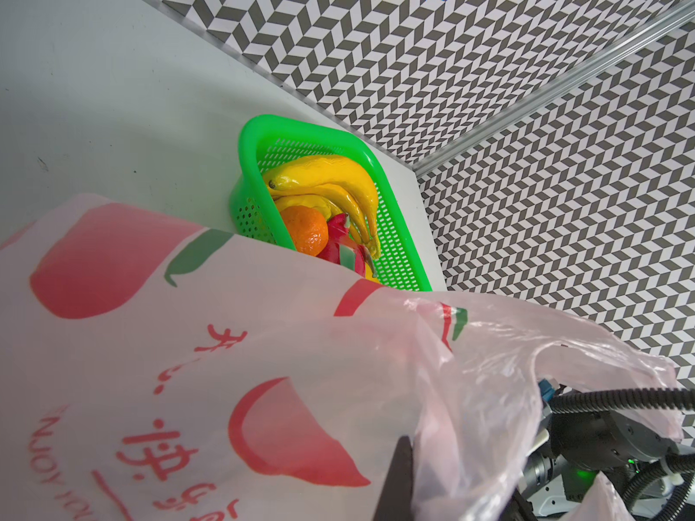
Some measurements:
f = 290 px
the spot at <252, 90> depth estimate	49.1 centimeters.
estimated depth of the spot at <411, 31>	50.9 centimeters.
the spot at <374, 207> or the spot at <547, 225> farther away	The spot at <547, 225>.
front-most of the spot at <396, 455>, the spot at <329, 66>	The spot at <396, 455>.
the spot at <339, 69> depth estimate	55.9 centimeters.
